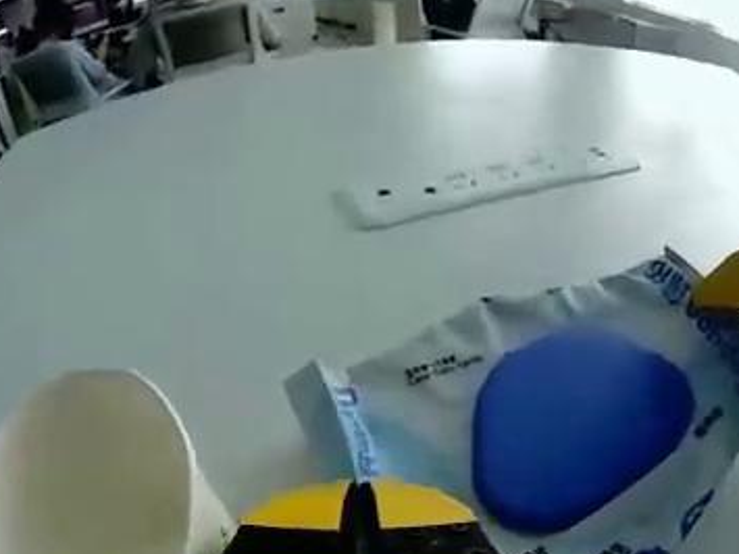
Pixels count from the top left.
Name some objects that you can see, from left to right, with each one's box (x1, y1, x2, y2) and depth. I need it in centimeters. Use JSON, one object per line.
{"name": "office chair", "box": [10, 44, 102, 125], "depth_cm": 149.7}
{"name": "white power strip", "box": [337, 148, 641, 229], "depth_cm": 30.3}

